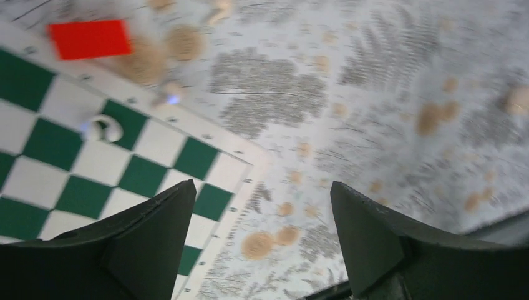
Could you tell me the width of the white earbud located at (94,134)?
2.1 cm
